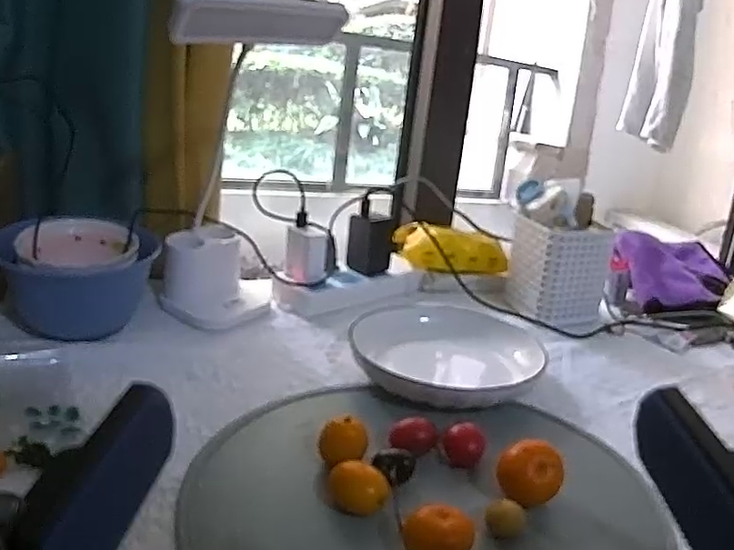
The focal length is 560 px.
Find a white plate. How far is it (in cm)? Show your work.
Pixel: (437, 355)
Edges: (352, 350), (547, 363)
Size in pixels = √((547 − 352)² + (363 − 350)²) = 195 px
Actual size ≈ 17.4 cm
Distance = focal length × actual size ÷ size in pixels = 560 × 17.4 ÷ 195 = 50.0 cm
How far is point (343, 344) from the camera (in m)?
0.533
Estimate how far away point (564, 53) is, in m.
2.304
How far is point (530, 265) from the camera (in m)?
0.629
